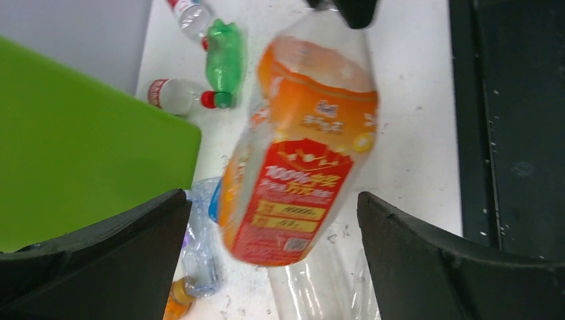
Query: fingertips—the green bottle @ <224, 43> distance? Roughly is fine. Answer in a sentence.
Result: The green bottle @ <224, 43> lies roughly 44 centimeters from the fingertips.
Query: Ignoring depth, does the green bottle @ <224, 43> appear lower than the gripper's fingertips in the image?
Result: No.
